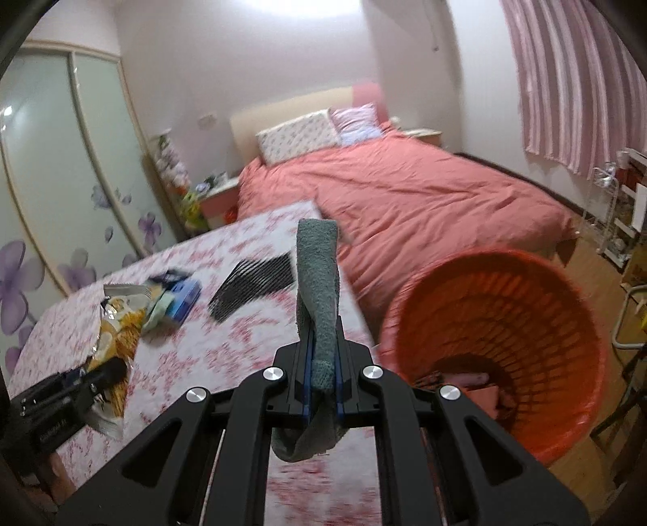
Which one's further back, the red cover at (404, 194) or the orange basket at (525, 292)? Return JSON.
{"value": "red cover"}
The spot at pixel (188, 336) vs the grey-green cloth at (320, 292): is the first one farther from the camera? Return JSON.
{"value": true}
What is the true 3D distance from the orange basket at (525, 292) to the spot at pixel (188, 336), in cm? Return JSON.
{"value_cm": 46.0}
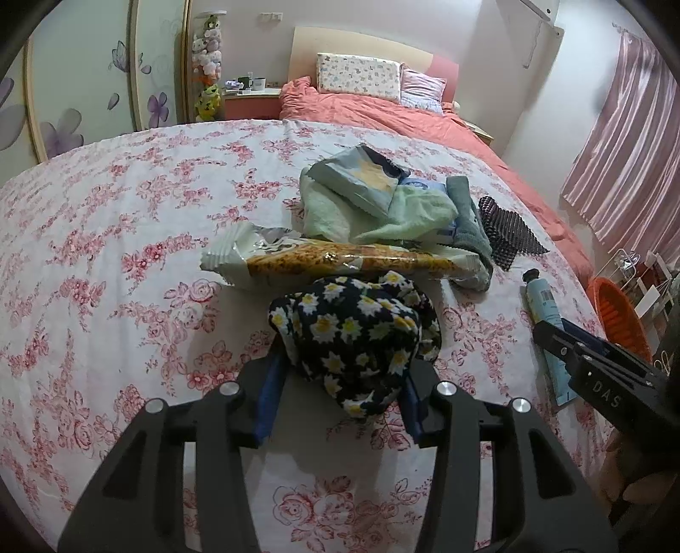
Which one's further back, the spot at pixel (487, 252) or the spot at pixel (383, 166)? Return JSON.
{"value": "spot at pixel (383, 166)"}
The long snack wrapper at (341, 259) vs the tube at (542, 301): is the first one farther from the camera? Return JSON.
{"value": false}
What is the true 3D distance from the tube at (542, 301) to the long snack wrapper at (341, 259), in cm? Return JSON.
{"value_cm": 16.8}
